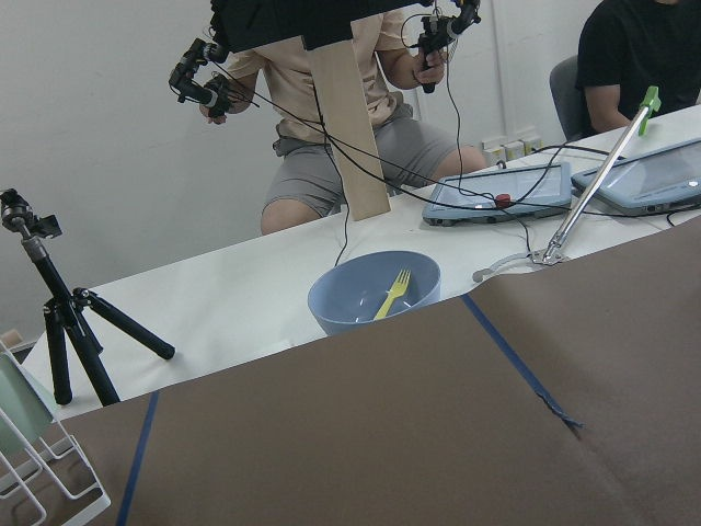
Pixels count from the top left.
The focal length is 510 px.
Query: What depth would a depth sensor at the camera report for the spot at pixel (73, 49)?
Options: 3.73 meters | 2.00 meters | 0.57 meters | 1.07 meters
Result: 2.00 meters
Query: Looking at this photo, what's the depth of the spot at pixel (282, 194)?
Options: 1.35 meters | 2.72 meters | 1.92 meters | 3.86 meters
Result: 1.35 meters
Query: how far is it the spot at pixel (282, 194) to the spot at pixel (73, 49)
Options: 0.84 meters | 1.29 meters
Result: 1.29 meters
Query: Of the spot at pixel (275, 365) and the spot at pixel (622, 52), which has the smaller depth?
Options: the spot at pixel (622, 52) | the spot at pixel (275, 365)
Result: the spot at pixel (275, 365)
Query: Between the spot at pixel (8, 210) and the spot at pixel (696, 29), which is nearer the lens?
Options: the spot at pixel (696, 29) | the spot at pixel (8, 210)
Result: the spot at pixel (8, 210)
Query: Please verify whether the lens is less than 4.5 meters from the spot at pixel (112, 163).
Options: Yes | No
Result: Yes
